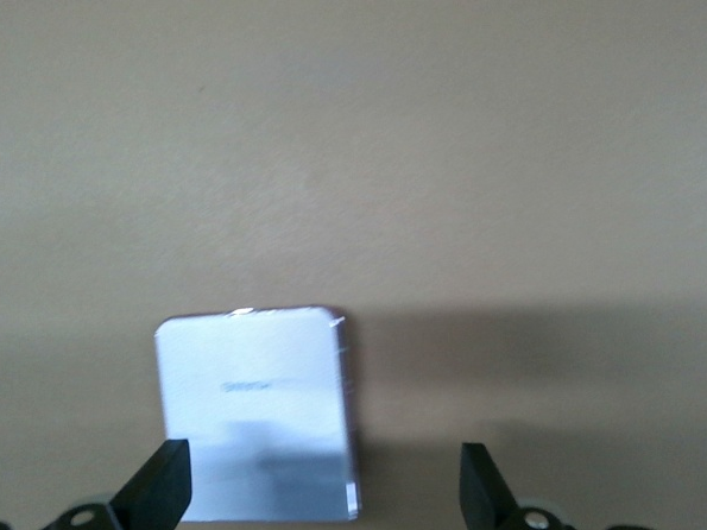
**Question:** gripper-frame offset to the phone?
A: 30 millimetres to the left, 20 millimetres up, 17 millimetres forward B: 30 millimetres to the right, 20 millimetres up, 17 millimetres forward
**Answer:** A

